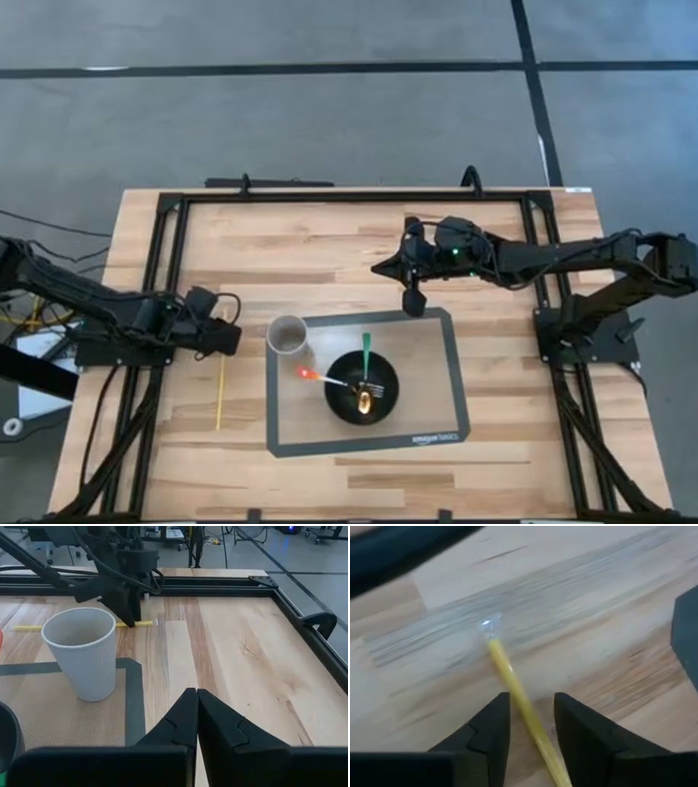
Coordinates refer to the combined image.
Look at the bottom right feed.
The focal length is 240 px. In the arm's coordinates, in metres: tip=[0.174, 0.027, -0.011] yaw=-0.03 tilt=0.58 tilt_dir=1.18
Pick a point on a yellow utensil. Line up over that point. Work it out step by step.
Yellow utensil: pixel (511, 678)
Spot straight below the gripper: (526, 705)
Offset right in the picture ≈ -0.007 m
Offset up in the picture ≈ 0.014 m
Picture right, in the arm's axes = (cos(yaw), sin(yaw)) = (cos(-0.03), sin(-0.03)) = (1.000, -0.030)
Picture up, in the arm's axes = (-sin(yaw), cos(yaw)) = (0.030, 1.000)
Move = offset right × picture right + offset up × picture up = -0.007 × (1.000, -0.030) + 0.014 × (0.030, 1.000) = (-0.007, 0.014) m
Goal = tip + move = (0.174, 0.027) + (-0.007, 0.014) = (0.167, 0.041) m
Length of the move = √((-0.007)² + 0.014²) = 0.016 m
Lined up before moving (within 0.02 m)? 0.016 < 0.02, so yes
